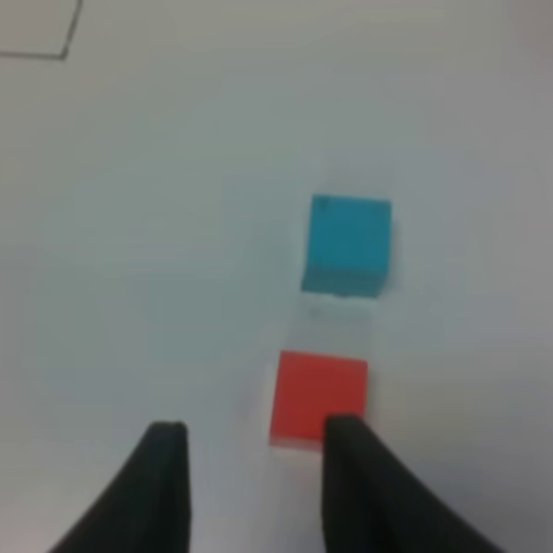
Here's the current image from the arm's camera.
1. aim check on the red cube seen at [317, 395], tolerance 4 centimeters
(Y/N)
N.
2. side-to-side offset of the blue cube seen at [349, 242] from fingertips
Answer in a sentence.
To be in line with the blue cube seen at [349, 242], the fingertips should slide 6.4 centimeters right.
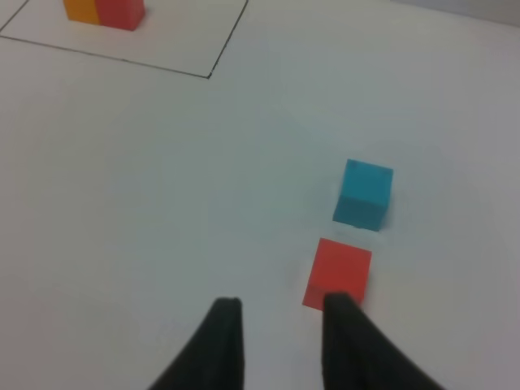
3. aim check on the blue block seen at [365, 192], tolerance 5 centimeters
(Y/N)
N.
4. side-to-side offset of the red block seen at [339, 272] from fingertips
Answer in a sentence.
To be in line with the red block seen at [339, 272], the fingertips should slide 6.0 centimeters right.
